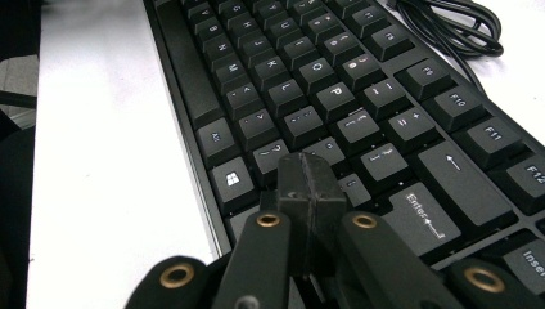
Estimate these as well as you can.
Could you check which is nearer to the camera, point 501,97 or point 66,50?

point 501,97

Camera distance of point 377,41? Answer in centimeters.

13.9 centimeters

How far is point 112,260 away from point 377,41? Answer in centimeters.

16.3 centimeters

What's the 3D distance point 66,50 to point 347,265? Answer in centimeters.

25.6 centimeters

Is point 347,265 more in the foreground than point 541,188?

yes

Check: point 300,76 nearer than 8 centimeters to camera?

no

